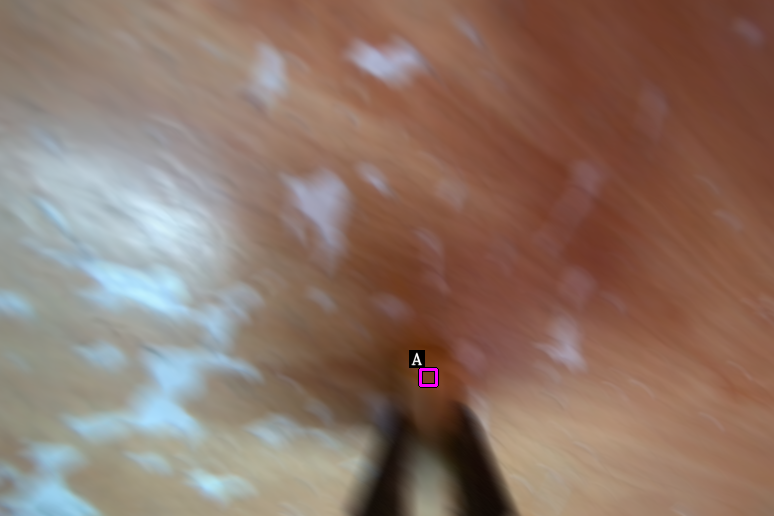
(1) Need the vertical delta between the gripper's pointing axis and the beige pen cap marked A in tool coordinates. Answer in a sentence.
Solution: The TCP, moving up or down in the tool frame to center on the beige pen cap marked A, needs to go 0.021 meters up.
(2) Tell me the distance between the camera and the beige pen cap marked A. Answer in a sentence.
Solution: The depth of the beige pen cap marked A is 0.082 meters.
